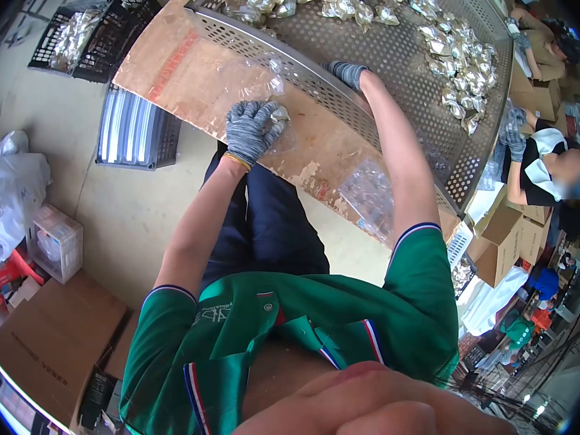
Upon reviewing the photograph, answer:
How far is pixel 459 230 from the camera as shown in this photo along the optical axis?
3.743ft

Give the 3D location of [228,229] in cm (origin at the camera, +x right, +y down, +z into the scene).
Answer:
(-13.7, 2.6, 48.2)

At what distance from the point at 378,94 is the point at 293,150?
0.238m

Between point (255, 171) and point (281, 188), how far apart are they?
0.076 meters

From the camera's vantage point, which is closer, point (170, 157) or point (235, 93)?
point (235, 93)

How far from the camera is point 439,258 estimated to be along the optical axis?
21.8 cm

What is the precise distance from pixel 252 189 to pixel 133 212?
31.69 inches

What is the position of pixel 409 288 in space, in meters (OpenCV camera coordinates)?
(0.137, 0.080, 0.220)

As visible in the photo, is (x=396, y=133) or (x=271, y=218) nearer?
(x=396, y=133)

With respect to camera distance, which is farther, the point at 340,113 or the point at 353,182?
the point at 353,182

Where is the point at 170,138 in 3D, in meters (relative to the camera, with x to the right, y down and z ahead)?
(-0.503, -0.337, 0.809)

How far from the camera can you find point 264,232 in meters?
0.519

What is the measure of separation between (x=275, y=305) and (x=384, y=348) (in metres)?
0.143

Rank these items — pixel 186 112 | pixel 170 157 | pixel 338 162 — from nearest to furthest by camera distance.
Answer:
pixel 186 112 < pixel 338 162 < pixel 170 157

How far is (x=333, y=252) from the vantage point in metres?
1.229

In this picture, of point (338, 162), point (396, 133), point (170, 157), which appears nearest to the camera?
point (396, 133)

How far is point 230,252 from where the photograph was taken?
1.590ft

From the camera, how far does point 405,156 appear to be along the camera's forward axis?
0.939 feet

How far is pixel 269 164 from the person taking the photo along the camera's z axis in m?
0.497

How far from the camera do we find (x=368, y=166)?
0.526m

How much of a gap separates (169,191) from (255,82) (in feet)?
2.426

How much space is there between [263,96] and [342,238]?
0.914 metres

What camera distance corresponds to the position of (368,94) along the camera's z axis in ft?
1.094
